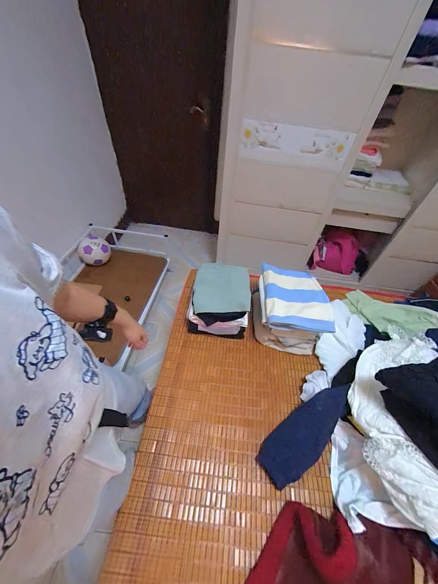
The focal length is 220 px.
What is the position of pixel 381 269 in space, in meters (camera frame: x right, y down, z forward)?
(1.425, -0.205, 1.893)

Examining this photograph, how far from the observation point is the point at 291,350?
3.039ft

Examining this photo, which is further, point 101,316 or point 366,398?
point 366,398

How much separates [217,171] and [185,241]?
77.5 cm

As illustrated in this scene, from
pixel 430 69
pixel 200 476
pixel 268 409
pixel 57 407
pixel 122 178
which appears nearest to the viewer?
pixel 57 407

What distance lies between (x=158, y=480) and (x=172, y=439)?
101mm

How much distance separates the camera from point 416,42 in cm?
96.4

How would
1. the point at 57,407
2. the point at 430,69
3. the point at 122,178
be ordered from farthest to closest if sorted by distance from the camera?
the point at 122,178
the point at 430,69
the point at 57,407

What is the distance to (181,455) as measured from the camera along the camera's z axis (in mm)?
674

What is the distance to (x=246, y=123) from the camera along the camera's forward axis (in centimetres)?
117.1

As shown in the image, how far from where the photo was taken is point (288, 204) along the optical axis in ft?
4.81

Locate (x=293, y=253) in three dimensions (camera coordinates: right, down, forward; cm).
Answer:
(59.9, -31.3, 173.3)

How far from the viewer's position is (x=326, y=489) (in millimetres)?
649

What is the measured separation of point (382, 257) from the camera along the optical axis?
1864 millimetres

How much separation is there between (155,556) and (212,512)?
156mm

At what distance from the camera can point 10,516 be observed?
0.19 metres

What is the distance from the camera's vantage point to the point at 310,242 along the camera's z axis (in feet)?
5.32

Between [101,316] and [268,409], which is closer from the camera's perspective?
[101,316]

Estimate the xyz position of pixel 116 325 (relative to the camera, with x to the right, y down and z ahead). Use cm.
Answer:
(-27.0, 8.8, 59.3)

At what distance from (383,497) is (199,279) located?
0.87 meters

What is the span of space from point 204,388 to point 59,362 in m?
0.64

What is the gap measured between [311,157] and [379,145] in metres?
0.63

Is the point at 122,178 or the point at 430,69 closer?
the point at 430,69
